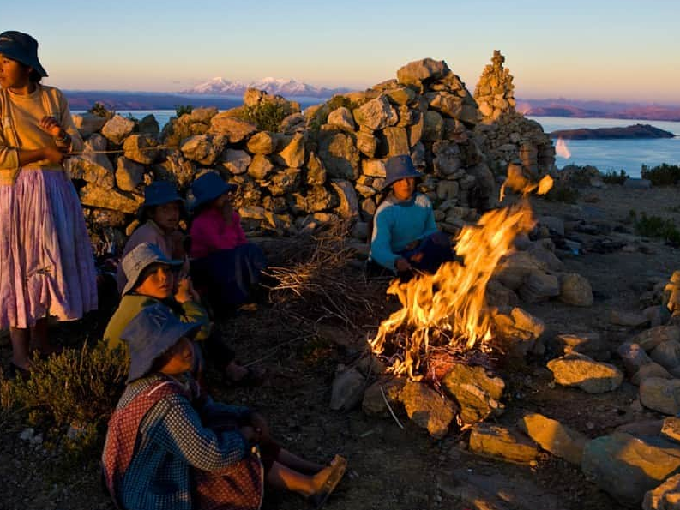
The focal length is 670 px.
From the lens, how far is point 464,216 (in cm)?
940

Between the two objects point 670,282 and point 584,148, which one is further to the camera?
point 584,148

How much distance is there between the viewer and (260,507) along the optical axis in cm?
354

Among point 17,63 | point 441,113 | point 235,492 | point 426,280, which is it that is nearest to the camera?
point 235,492

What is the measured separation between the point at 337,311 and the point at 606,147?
30.8 meters

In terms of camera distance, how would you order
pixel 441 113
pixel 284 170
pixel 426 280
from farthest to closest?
pixel 441 113
pixel 284 170
pixel 426 280

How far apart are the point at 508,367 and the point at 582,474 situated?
1303mm

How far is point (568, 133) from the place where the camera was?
32895mm

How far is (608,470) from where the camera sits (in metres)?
3.78

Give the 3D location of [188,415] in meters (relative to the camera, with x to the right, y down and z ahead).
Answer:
(-0.78, 0.82, 3.46)

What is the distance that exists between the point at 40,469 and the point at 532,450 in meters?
2.99

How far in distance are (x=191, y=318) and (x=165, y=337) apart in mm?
1287

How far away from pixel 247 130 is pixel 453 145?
10.6 feet

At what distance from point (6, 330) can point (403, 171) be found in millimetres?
3769

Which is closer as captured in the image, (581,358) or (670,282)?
(581,358)

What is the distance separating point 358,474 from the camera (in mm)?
4050

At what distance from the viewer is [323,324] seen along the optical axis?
230 inches

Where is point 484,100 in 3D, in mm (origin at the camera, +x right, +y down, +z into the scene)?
(4716, -5025, 21676)

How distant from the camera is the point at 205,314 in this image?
492 cm

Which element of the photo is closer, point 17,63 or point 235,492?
point 235,492

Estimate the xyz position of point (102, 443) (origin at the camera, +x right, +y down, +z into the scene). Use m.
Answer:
(-1.46, 1.16, 4.15)

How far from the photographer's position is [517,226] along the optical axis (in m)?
9.26

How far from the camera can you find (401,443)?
445cm
